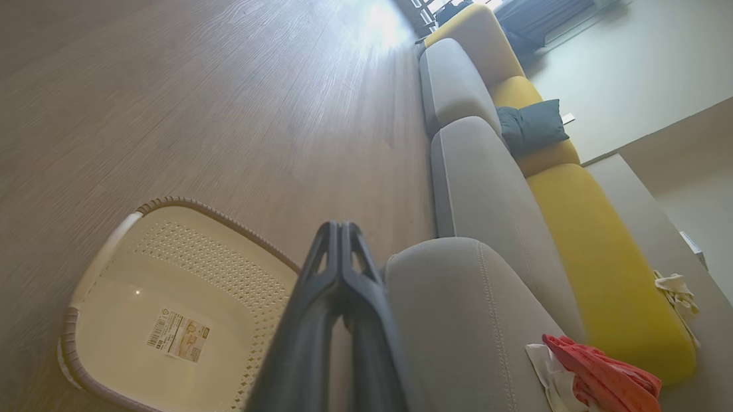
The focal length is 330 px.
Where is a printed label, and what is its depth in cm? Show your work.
Pixel: (180, 333)
Edge pixels: (154, 326), (202, 346)
Size in the image = √((202 - 154)² + (346 - 326)²) = 52 px
Real size ≈ 7.5 cm
Distance = focal length · real size / size in the image = 330 · 7.5 / 52 = 47.6 cm
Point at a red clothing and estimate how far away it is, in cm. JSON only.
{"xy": [614, 385], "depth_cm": 45.6}
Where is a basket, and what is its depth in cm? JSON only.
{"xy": [183, 290], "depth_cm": 49.4}
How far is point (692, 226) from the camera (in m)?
1.582
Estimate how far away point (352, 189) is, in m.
1.026
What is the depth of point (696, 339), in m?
1.116
